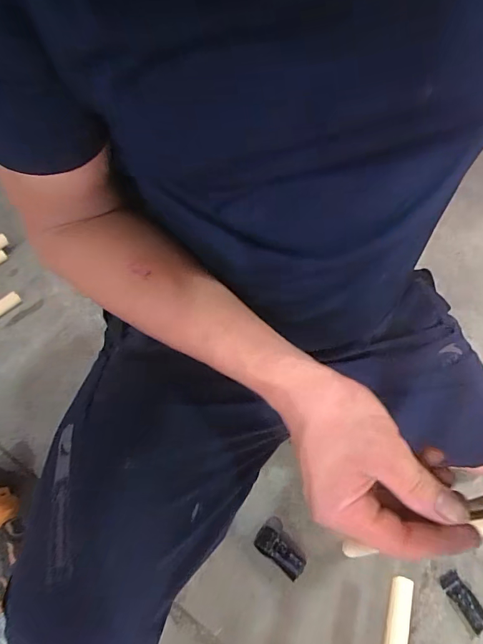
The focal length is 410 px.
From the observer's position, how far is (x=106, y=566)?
289 mm

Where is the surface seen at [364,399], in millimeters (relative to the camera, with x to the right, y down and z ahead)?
(80, 50, 265)

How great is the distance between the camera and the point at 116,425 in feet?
1.154

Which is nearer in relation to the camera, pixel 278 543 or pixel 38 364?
pixel 278 543

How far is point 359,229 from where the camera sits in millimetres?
300

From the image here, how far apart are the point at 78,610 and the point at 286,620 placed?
0.477m

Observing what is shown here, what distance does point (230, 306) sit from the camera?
1.051 ft

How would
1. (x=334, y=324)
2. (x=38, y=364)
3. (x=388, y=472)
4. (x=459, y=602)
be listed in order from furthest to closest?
(x=38, y=364) > (x=459, y=602) > (x=334, y=324) > (x=388, y=472)

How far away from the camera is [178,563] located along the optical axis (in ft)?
1.053

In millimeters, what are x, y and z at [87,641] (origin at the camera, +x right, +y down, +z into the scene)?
(-102, 212, 273)

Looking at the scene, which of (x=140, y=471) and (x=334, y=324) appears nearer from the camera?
(x=140, y=471)

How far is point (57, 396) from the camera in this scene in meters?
0.832

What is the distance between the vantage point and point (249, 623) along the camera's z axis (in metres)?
0.627

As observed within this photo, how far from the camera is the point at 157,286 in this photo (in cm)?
31.9

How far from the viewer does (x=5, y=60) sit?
0.224 metres

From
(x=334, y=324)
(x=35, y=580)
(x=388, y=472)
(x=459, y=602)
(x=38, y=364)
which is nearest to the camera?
(x=388, y=472)

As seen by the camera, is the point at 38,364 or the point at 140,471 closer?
the point at 140,471

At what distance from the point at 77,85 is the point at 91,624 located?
1.096 ft

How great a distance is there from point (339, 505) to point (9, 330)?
83.2 cm

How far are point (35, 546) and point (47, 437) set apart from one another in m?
0.547

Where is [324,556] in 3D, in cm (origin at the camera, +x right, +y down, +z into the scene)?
(13.2, 37.3, 65.5)

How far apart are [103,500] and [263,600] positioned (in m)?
0.469

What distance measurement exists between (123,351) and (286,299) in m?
0.162
